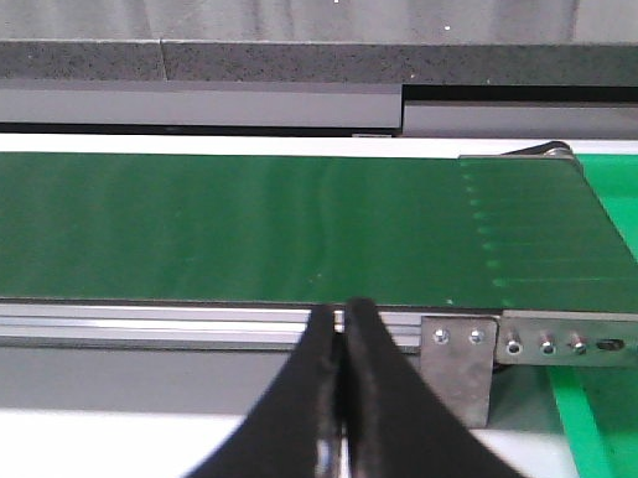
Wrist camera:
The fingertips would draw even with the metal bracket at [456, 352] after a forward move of 13.7 cm.
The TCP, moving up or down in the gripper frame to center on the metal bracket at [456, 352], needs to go 9.9 cm down.
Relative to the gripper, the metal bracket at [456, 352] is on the right.
